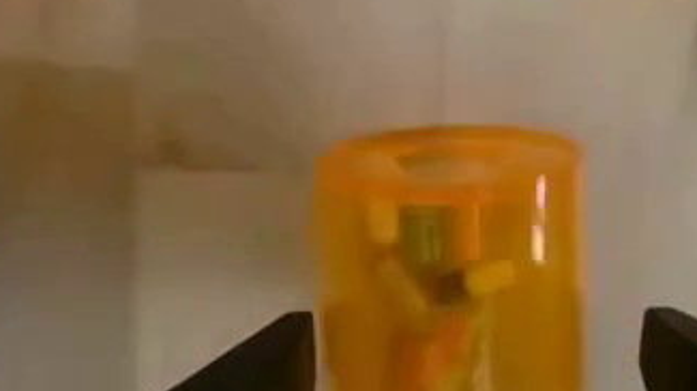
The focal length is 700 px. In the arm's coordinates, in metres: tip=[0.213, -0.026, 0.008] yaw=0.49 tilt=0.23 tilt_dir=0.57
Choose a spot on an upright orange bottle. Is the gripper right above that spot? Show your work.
Upright orange bottle: at (455, 353)
Where the gripper would land: (481, 354)
Gap right in the picture ≈ -0.005 m
Gap up in the picture ≈ 0.003 m
Picture right, in the arm's axes = (cos(yaw), sin(yaw)) = (cos(0.49), sin(0.49)) = (0.882, 0.471)
Picture up, in the arm's axes = (-sin(yaw), cos(yaw)) = (-0.471, 0.882)
Move = gap right × picture right + gap up × picture up = -0.005 × (0.882, 0.471) + 0.003 × (-0.471, 0.882) = (-0.006, 0.000) m
New position = tip + move = (0.213, -0.026) + (-0.006, 0.000) = (0.207, -0.026) m
Distance to move = √((-0.006)² + 0.000²) = 0.006 m
Lined up (within 0.02 m)? 0.006 < 0.02, so yes
